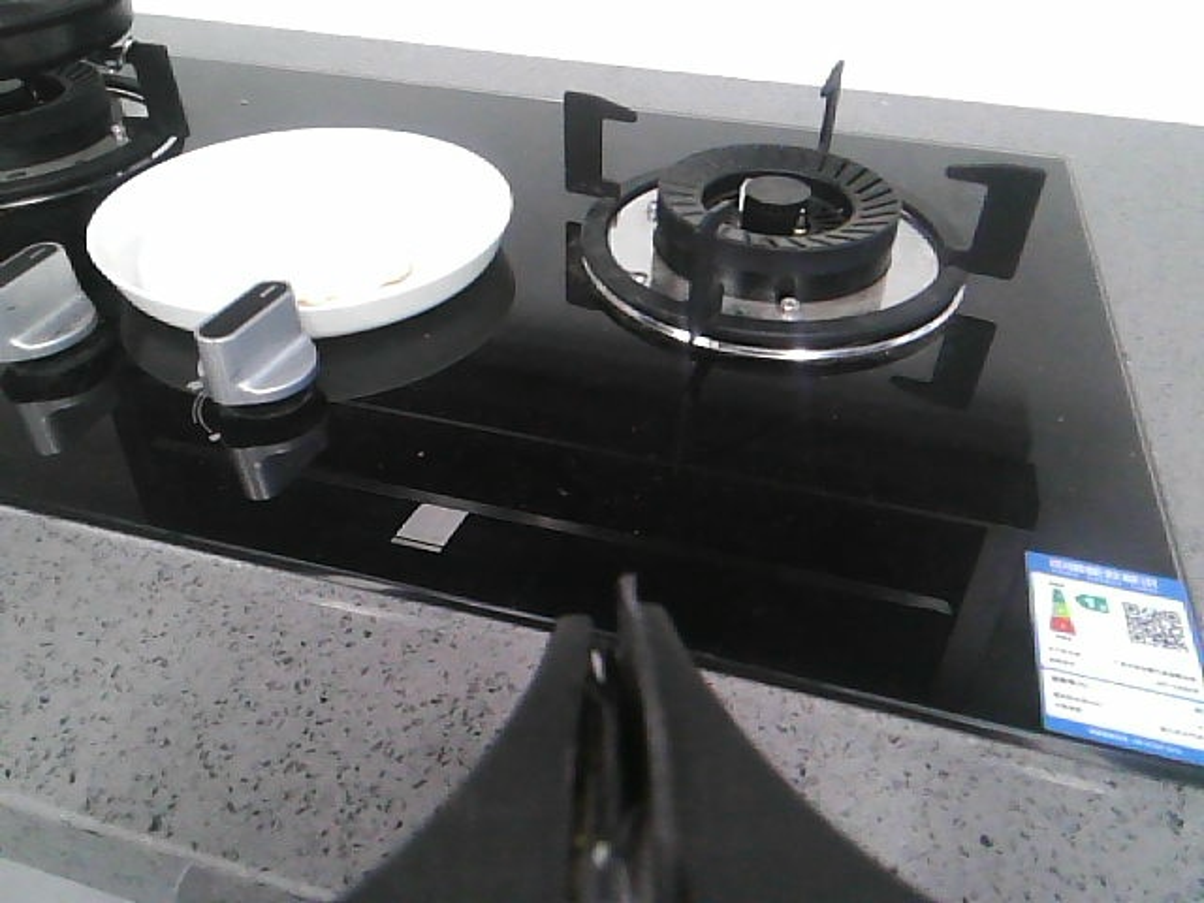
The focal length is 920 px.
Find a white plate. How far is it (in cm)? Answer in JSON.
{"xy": [379, 221], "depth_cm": 45.7}
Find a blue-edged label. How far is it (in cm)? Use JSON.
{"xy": [1118, 631], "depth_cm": 27.0}
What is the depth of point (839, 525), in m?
0.303
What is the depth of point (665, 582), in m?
0.283
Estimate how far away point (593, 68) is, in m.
0.673
